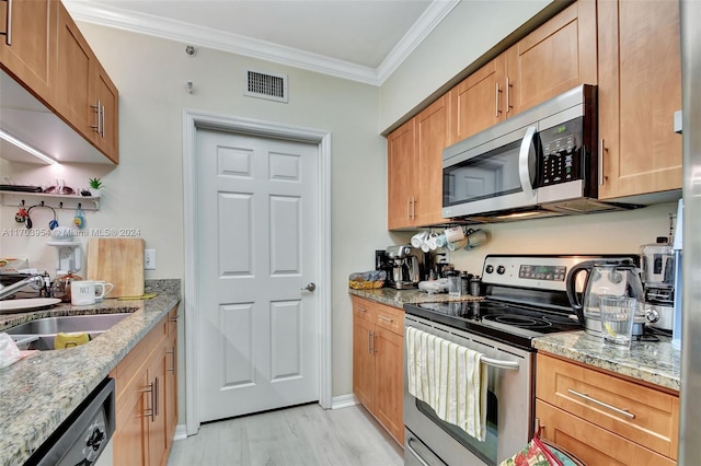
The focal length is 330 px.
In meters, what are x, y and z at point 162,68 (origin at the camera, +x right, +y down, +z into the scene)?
(-1.24, -1.08, 2.17)

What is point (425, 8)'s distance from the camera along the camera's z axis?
202cm

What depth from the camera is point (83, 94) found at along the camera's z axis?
1.60m

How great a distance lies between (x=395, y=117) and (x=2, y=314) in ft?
8.20

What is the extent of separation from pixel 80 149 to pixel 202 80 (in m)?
0.88

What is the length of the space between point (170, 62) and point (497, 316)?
2503mm

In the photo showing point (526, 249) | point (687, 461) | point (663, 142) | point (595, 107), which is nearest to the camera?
point (687, 461)

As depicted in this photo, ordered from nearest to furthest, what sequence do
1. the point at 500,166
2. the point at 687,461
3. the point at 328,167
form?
the point at 687,461, the point at 500,166, the point at 328,167

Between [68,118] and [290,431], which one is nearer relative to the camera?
[68,118]

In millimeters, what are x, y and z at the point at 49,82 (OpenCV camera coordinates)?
(-1172, -587, 1284)

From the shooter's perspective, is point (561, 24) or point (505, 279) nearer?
point (561, 24)

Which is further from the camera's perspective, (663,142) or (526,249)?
(526,249)

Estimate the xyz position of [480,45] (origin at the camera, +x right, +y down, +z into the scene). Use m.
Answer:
(0.67, -0.97, 1.70)

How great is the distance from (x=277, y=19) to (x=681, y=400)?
8.13ft

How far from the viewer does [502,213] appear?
178 cm

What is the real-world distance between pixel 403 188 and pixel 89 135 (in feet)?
6.34

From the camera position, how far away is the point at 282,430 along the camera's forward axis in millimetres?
2234

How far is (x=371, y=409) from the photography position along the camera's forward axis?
228 centimetres

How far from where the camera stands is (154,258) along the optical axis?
212cm

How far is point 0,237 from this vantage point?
1.85m

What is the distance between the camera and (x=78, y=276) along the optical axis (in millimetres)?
1933

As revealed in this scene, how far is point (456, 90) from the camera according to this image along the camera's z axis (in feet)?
6.42

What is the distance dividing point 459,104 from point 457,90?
9 cm
